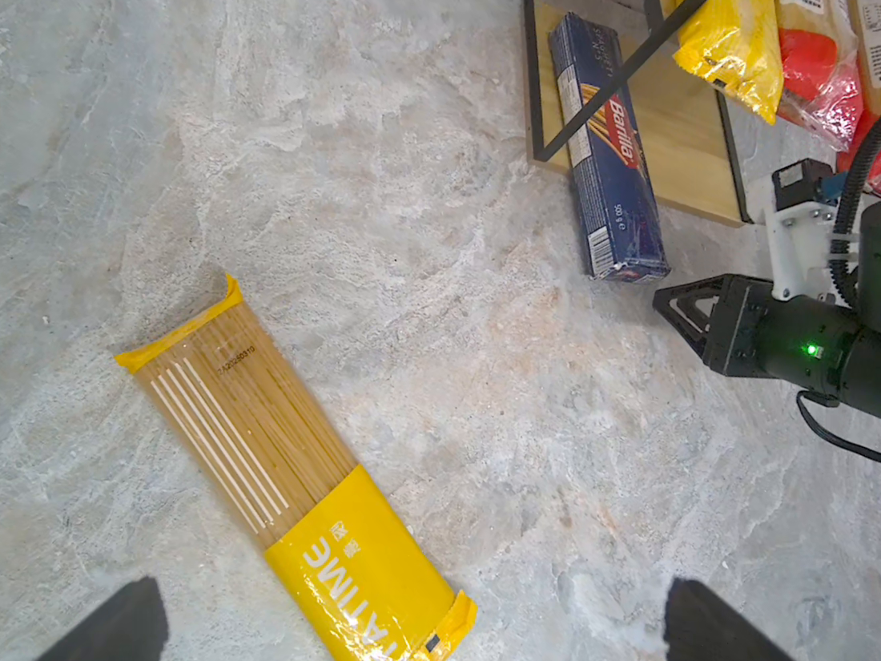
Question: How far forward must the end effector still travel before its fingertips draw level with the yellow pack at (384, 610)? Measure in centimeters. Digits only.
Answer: 15.2

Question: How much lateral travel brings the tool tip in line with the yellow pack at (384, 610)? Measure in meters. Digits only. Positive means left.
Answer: 0.022

